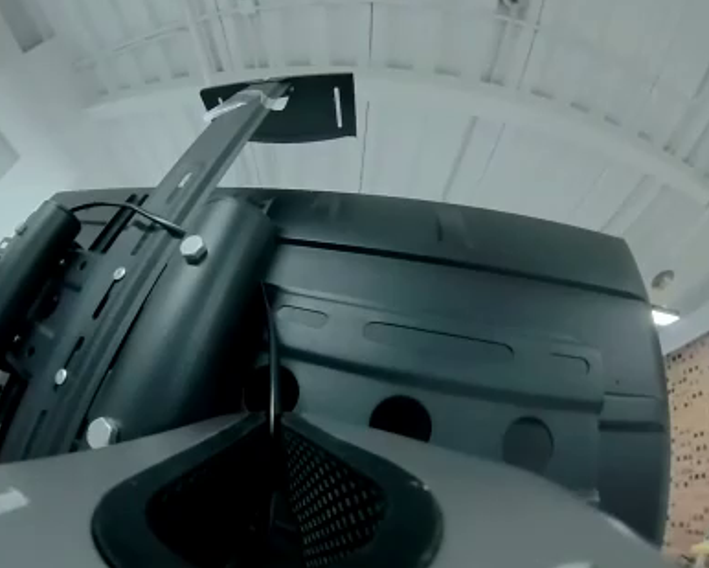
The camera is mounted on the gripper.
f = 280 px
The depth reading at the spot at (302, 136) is 0.425 meters.
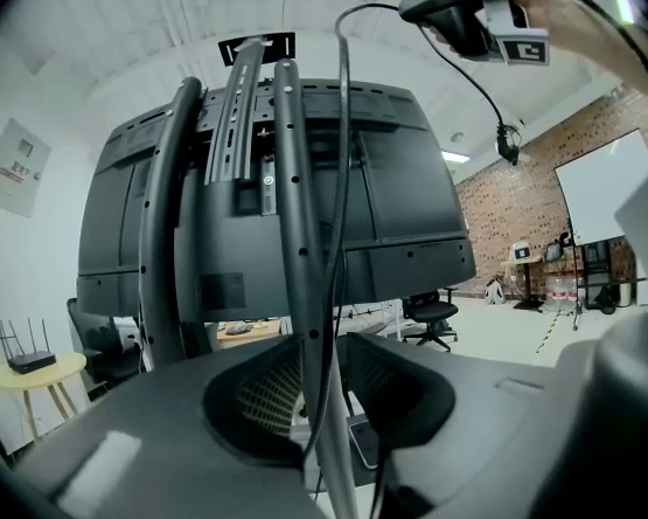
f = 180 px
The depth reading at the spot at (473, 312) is 2.395 meters.
